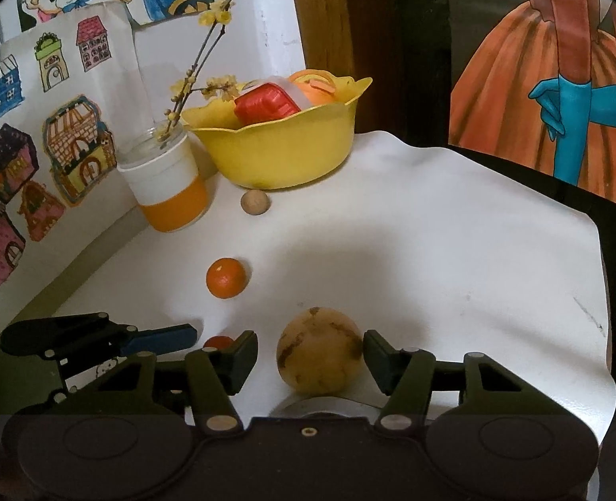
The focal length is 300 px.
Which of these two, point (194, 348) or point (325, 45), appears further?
point (325, 45)

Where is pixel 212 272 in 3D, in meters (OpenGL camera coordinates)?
(-0.074, -0.017, -0.222)

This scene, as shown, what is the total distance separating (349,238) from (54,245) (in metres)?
0.302

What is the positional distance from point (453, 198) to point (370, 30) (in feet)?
0.966

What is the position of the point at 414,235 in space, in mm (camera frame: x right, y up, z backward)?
(94, 14, -252)

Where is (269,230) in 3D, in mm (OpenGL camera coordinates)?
(-37, 20, -286)

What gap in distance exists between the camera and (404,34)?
440 millimetres

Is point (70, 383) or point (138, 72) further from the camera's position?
point (138, 72)

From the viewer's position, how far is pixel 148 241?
30.6 cm

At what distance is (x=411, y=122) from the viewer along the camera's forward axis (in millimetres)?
573

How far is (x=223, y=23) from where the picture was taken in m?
0.208

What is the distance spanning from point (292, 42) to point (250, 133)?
25.4 cm

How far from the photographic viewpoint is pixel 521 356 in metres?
0.151

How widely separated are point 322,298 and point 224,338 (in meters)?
0.077

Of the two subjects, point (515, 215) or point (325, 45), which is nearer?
point (515, 215)

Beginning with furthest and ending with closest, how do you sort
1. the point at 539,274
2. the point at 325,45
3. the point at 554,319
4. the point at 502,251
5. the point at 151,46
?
the point at 325,45, the point at 151,46, the point at 502,251, the point at 539,274, the point at 554,319

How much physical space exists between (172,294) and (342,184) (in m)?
0.211

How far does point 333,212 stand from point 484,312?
16.9 cm

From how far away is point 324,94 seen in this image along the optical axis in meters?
0.320

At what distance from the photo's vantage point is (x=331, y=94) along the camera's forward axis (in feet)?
1.065

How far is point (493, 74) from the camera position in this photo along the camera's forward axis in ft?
1.307

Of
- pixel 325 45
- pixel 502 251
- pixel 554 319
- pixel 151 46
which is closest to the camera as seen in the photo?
pixel 554 319

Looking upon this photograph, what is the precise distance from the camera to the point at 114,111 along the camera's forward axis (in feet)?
0.817
